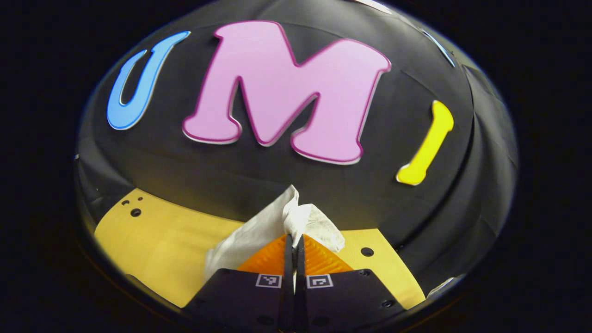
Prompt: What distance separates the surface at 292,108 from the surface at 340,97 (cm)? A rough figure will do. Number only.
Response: 9

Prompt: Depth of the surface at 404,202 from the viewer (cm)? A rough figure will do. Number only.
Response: 42

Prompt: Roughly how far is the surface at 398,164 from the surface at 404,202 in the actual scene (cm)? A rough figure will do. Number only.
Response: 22

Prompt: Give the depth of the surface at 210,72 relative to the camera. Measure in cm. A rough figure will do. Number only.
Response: 17

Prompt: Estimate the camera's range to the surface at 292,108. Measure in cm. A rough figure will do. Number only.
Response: 23

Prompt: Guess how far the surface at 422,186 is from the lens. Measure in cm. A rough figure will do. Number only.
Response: 39

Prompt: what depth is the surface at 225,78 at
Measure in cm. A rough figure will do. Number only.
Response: 19

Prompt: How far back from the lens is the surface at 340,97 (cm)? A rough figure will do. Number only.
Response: 23

